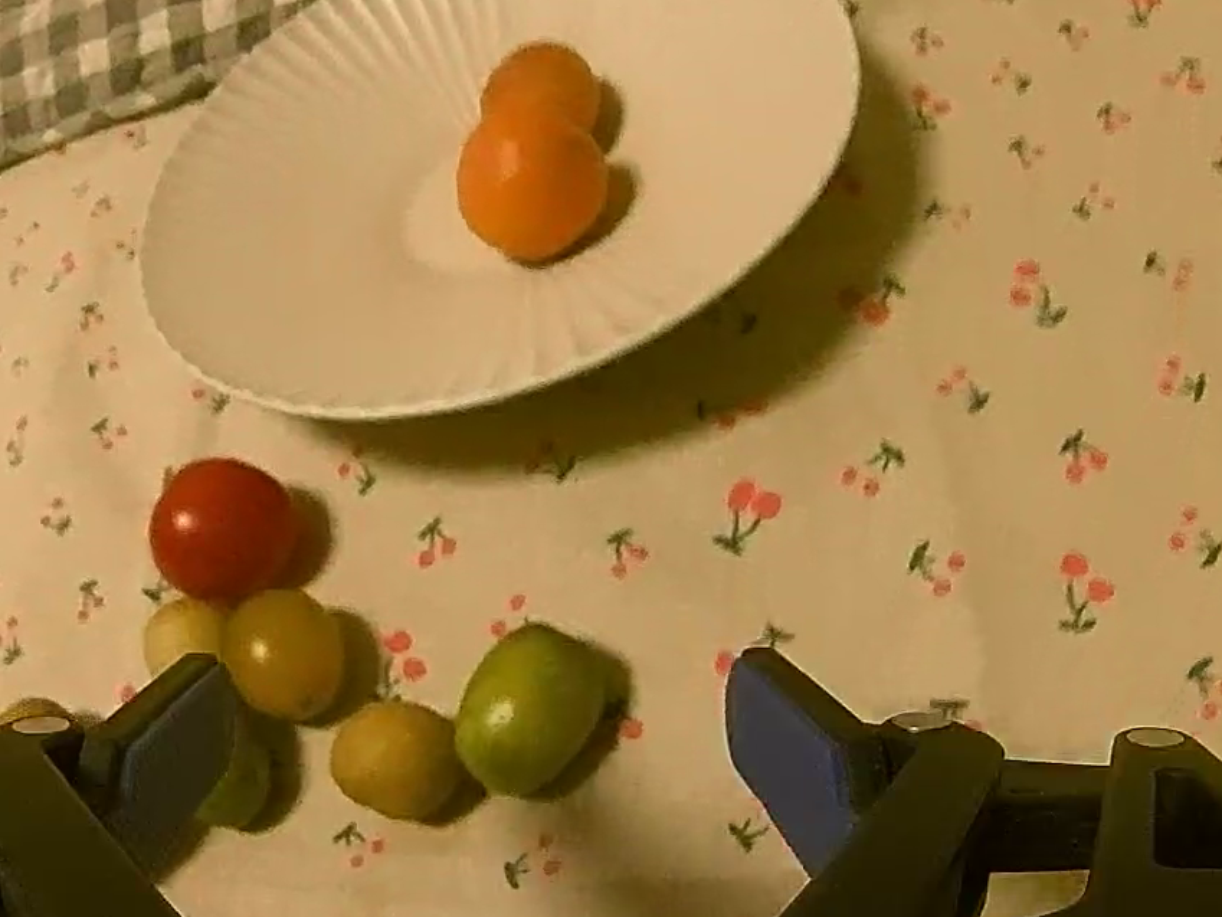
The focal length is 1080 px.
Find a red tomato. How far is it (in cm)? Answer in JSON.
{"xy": [223, 529], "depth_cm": 25.8}
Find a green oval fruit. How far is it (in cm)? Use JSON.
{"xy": [528, 711], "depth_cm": 20.5}
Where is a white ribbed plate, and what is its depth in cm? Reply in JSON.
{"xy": [338, 226], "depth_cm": 32.7}
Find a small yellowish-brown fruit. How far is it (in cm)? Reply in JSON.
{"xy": [399, 759], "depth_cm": 21.0}
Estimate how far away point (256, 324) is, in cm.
28.7
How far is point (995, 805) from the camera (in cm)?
7.9
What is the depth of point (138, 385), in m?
0.333
